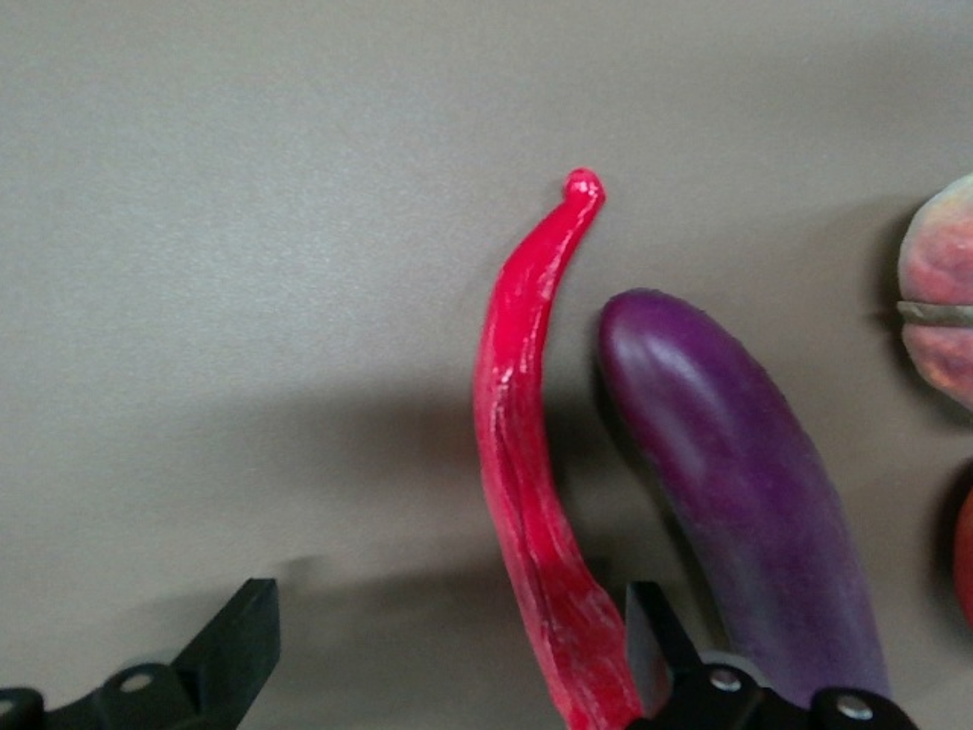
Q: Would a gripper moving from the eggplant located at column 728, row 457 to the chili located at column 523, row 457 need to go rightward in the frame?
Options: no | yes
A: no
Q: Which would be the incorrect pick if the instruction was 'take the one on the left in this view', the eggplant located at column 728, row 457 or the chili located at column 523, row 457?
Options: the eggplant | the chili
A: the eggplant
